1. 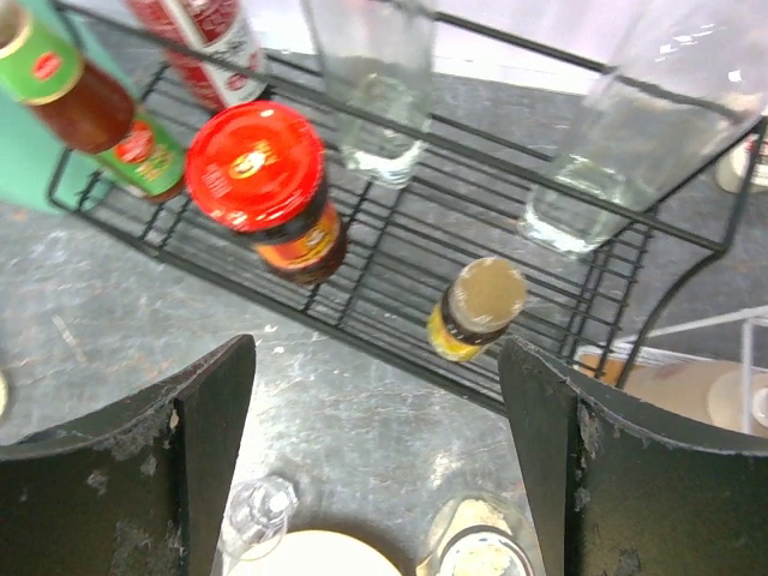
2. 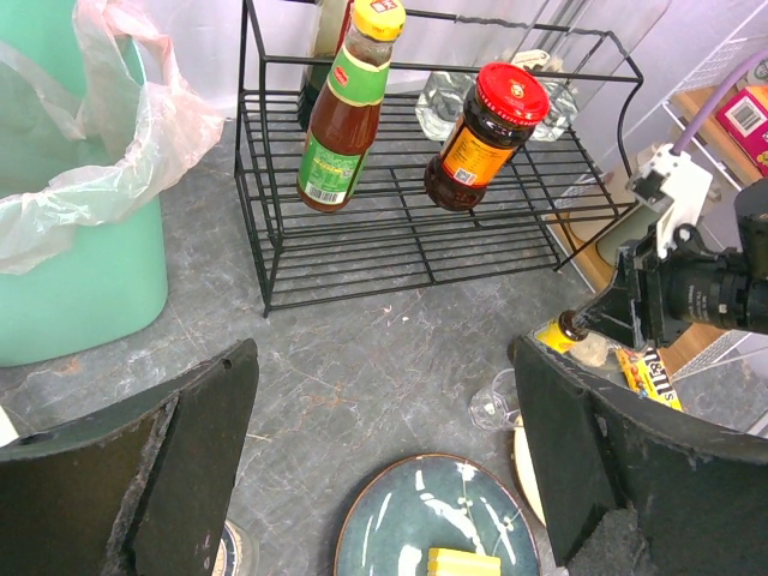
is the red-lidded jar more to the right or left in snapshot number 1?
Left.
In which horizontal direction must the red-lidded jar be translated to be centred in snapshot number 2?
Left.
